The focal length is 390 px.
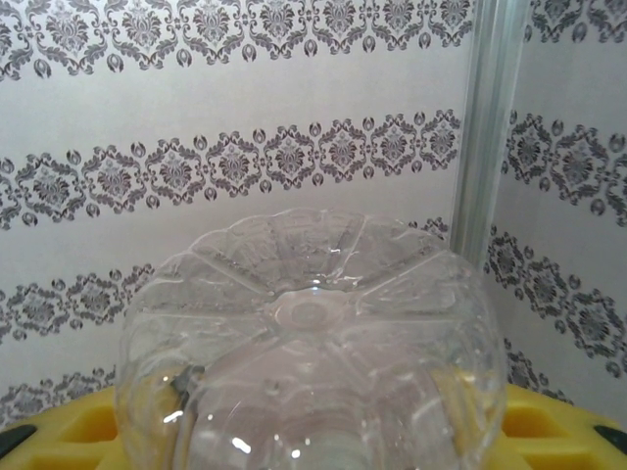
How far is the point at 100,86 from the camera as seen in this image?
34.7 centimetres

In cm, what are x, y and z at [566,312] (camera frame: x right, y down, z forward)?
(25.5, 7.4, 38.4)

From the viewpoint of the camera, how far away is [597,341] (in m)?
0.354

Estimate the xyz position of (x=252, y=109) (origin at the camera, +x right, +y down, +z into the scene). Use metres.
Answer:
(-0.062, -0.131, 0.386)

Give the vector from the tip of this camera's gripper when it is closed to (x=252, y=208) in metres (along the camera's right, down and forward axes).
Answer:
(-0.070, -0.070, 0.341)

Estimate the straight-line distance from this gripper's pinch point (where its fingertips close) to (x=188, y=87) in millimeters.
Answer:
346

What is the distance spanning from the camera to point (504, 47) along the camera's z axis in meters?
0.386

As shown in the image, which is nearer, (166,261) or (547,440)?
(547,440)

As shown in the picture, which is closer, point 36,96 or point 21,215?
point 36,96

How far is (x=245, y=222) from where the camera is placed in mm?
434

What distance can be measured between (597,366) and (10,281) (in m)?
0.595

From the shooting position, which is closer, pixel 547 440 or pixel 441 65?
pixel 547 440

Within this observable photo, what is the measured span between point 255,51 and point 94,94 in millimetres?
153

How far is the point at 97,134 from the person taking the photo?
36.3 cm

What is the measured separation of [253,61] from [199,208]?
0.160m

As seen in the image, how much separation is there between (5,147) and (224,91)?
0.206 m

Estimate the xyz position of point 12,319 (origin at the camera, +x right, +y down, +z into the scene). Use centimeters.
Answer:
(-33.5, 9.0, 42.4)

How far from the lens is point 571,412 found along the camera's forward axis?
2.65 inches

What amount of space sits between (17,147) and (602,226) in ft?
1.737

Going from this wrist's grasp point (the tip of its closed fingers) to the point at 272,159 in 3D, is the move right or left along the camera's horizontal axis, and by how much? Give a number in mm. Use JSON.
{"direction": "left", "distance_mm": 44}

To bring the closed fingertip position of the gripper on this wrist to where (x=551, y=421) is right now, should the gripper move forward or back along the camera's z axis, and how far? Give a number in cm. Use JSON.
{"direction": "back", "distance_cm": 2.6}

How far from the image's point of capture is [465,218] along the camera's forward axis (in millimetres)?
488

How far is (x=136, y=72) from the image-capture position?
349mm

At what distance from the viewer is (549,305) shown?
405 mm

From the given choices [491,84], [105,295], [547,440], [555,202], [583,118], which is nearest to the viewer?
[547,440]

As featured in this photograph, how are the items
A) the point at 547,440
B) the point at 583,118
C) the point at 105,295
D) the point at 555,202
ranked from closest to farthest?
1. the point at 547,440
2. the point at 583,118
3. the point at 555,202
4. the point at 105,295

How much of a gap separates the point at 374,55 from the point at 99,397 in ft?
1.304
